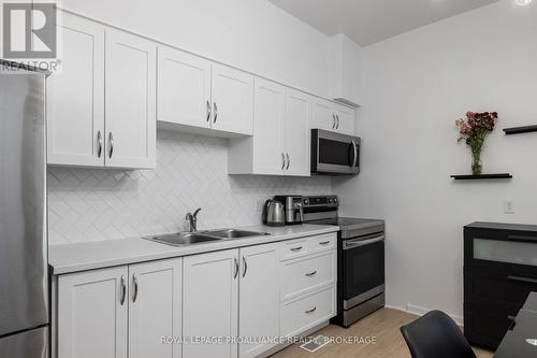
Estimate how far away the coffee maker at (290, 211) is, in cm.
332.6
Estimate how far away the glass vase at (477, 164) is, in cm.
310.4
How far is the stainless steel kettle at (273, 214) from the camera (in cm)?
325.4
